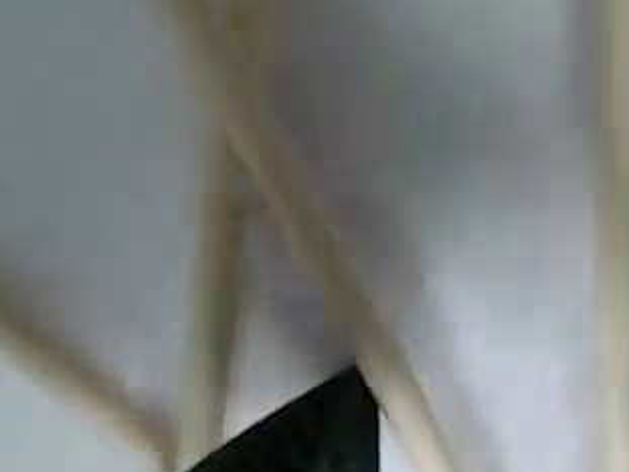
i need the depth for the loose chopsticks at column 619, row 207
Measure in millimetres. It's 104 millimetres away.
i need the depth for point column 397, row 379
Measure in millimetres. It's 117 millimetres away.
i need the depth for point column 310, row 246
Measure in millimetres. It's 111 millimetres away.
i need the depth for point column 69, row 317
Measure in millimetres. It's 120 millimetres away.
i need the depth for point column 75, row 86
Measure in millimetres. It's 107 millimetres away.
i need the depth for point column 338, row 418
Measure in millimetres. It's 114 millimetres away.
